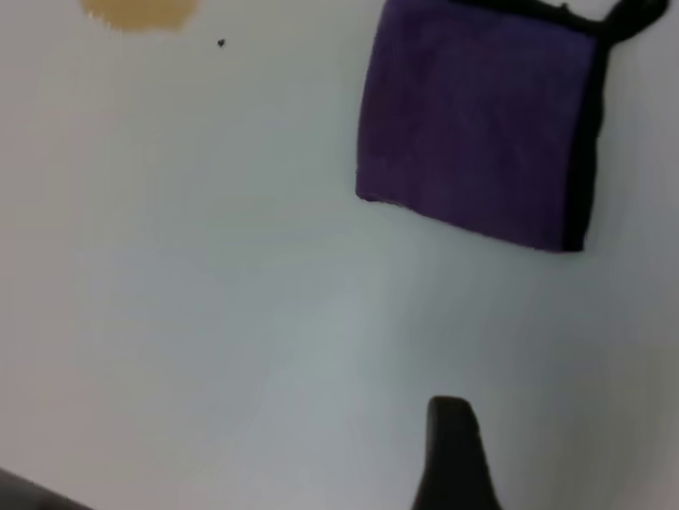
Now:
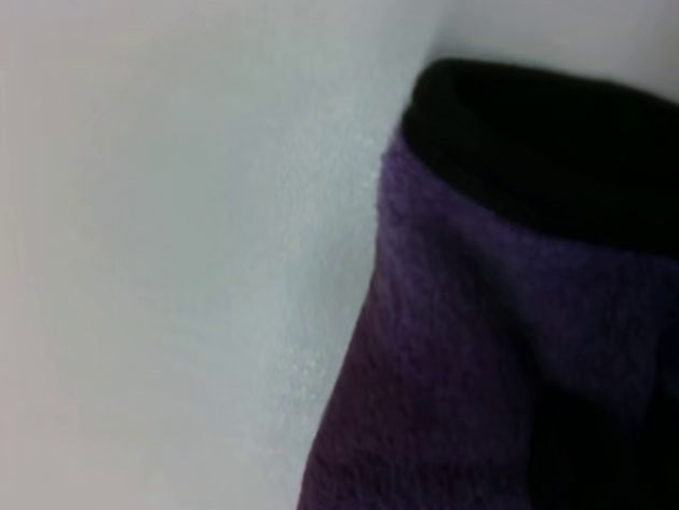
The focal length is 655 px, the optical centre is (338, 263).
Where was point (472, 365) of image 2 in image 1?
[515, 62]
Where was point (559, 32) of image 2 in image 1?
out of view
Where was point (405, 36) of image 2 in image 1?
out of view
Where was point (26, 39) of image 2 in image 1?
out of view
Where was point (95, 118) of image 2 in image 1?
out of view
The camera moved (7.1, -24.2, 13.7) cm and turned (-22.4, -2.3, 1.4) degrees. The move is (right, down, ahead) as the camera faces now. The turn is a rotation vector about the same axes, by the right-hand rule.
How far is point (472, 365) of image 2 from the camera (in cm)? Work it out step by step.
Match in image 1: (515, 62)
Lens distortion: small
Corrected for the turn = (515, 62) rotated by (22.4, 2.3, -1.4) degrees = (581, -288)
Shift in y = -288 - 365 = -653 px
Pixels from centre = -288 - 263 = -551 px
Depth = (focal length * move down - pixels from centre * move ahead) / shift = (655 * (-24.2) - (-551) * 13.7) / (-653) = (-15851 - (-7548.7)) / (-653) = -8302.3 / (-653) = 12.7 cm
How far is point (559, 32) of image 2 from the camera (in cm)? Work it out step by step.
Match in image 1: out of view, so can't triangulate
Depth by eye ~ 10.4 cm
